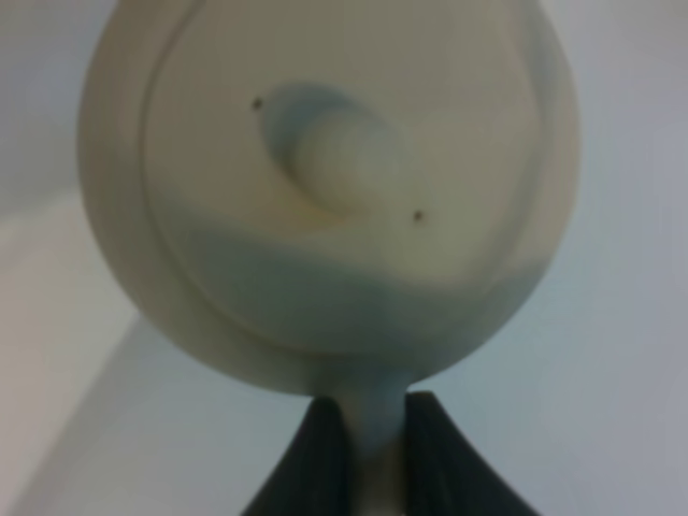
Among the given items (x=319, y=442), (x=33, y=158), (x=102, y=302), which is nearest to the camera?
(x=319, y=442)

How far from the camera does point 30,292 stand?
0.236m

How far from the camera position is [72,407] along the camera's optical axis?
1.069ft

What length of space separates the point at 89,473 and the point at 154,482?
1.36 inches

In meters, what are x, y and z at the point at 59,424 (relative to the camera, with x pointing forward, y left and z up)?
(0.324, 0.141, -0.081)

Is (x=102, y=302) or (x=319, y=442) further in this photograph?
(x=102, y=302)

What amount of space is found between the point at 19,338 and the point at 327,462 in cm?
19.8

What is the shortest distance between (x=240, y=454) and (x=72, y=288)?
143mm

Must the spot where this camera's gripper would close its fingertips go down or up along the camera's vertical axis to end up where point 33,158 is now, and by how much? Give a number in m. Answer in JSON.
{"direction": "up", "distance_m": 0.059}

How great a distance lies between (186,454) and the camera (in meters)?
0.360

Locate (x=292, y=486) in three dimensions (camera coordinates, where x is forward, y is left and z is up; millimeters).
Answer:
(86, 7, -30)

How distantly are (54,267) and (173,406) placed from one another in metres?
0.131

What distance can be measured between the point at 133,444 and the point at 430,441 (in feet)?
0.978

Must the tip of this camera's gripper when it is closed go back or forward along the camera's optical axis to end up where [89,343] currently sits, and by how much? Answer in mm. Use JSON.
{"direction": "forward", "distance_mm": 178}

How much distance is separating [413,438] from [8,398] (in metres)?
0.226

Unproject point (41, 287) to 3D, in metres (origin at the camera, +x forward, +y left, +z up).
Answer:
(0.240, 0.111, -0.010)

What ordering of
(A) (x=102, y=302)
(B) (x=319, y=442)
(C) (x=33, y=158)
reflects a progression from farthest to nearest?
(A) (x=102, y=302), (C) (x=33, y=158), (B) (x=319, y=442)

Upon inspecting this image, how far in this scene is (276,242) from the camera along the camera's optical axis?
16.4 centimetres

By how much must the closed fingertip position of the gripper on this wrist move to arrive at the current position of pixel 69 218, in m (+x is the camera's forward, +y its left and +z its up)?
(0.109, 0.098, 0.044)

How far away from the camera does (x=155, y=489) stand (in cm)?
36.9

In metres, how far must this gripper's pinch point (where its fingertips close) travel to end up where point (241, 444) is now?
0.249

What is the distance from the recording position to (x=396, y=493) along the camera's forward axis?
4.40 inches

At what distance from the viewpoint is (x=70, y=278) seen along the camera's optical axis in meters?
0.253

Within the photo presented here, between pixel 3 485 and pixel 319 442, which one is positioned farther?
pixel 3 485

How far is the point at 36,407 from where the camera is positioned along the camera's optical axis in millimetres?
293

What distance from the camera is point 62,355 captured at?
0.285 meters
